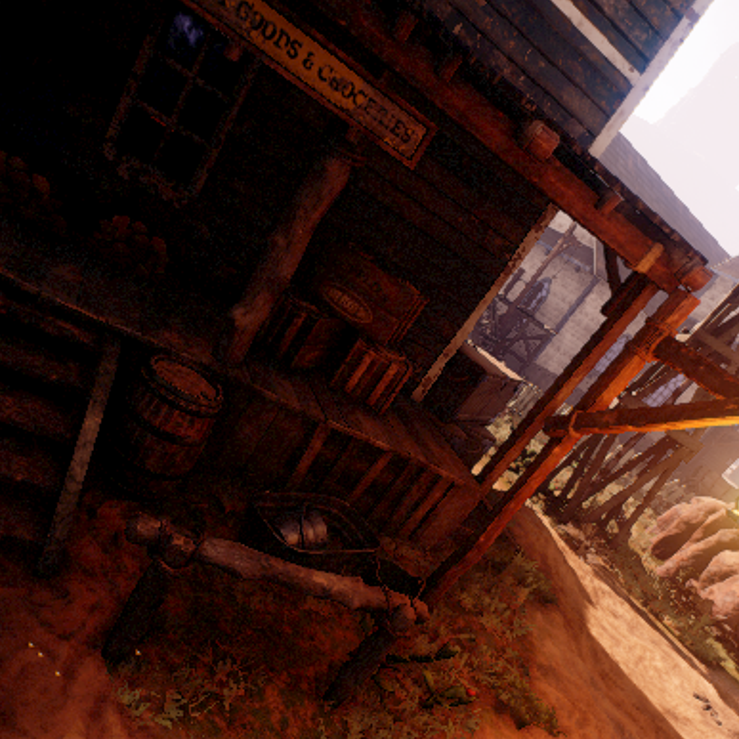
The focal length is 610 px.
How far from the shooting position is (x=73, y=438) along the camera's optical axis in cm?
383

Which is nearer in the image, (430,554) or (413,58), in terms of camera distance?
(413,58)

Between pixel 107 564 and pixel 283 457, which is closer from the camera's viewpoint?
pixel 107 564

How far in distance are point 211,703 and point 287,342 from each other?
11.3 ft

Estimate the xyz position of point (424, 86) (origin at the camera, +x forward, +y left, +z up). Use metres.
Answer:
(4.46, -0.33, 1.82)

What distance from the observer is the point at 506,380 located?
373 inches

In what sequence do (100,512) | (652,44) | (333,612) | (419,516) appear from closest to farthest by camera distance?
1. (100,512)
2. (333,612)
3. (419,516)
4. (652,44)

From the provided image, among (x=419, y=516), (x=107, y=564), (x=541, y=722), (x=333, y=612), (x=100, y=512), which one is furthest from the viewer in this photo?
(x=419, y=516)

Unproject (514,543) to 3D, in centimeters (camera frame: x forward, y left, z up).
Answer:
(759, -178, -220)

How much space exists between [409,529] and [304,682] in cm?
276

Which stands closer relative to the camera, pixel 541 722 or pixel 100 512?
pixel 100 512

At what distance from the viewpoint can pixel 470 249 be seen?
7.41 metres

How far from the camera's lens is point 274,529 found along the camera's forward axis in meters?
4.72

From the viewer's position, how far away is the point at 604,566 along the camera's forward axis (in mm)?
10438

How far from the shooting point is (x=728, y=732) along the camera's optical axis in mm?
7327

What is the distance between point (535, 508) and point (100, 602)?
26.5 feet

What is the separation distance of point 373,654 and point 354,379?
122 inches

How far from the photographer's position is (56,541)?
10.8 ft

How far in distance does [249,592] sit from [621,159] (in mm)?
29006

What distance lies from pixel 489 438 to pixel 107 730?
7773 millimetres

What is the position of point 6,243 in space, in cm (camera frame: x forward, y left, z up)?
(459, 277, 94)

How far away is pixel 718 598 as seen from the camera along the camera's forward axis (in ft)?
35.1

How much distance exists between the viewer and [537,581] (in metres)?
7.30
